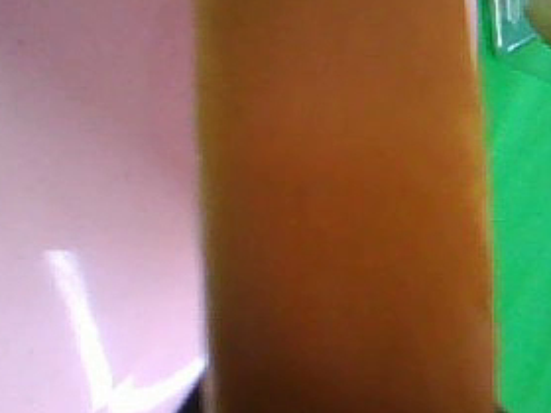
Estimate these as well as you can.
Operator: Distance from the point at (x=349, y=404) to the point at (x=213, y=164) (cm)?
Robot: 1.8
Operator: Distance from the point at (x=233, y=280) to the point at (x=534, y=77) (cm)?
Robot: 21.2
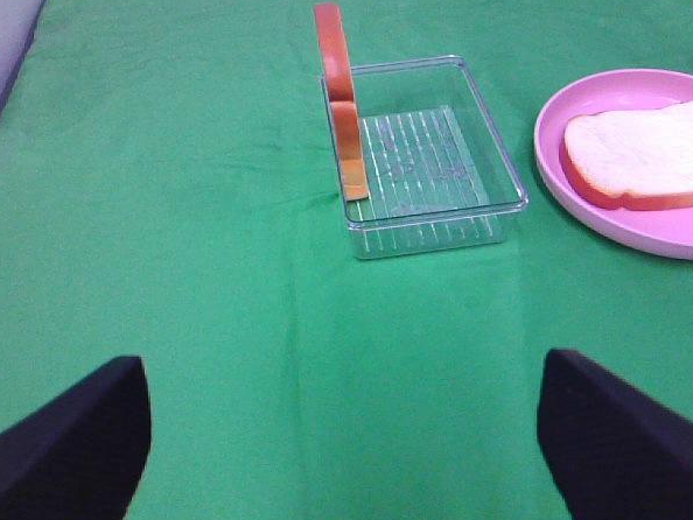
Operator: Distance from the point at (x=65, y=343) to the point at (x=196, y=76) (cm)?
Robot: 32.0
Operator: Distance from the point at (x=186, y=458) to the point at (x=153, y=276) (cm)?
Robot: 14.8
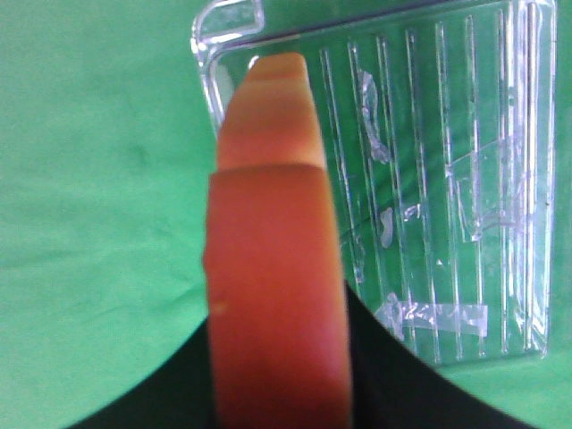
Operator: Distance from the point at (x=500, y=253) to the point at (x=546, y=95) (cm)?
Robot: 7.1
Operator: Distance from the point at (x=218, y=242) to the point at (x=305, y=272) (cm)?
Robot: 1.4
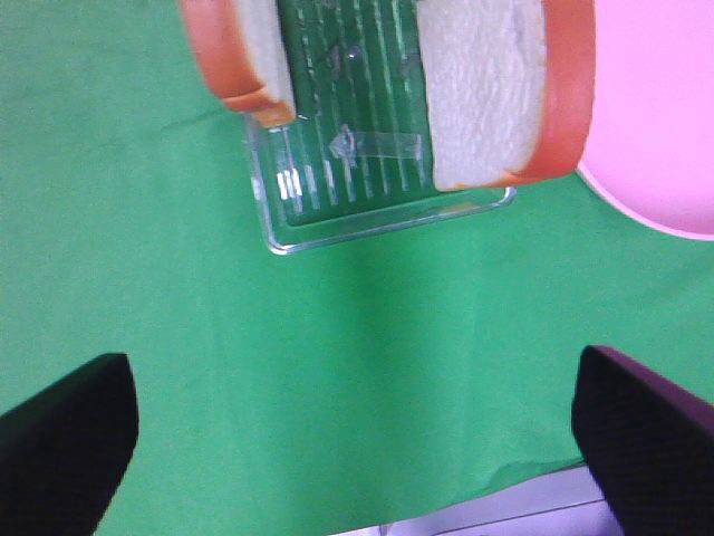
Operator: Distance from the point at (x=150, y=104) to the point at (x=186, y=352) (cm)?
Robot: 14.9
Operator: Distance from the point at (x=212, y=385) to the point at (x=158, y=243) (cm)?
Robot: 9.4
